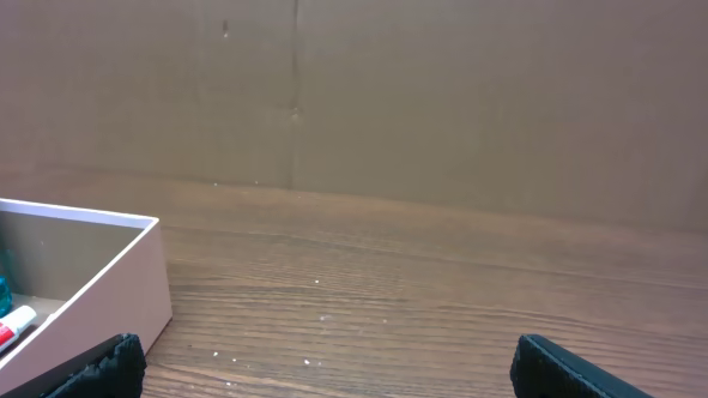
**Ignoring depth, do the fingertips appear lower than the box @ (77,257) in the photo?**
yes

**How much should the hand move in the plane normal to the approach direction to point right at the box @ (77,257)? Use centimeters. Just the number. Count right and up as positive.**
[-21.5, -10.2]

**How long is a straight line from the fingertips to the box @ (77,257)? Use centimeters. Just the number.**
32.2

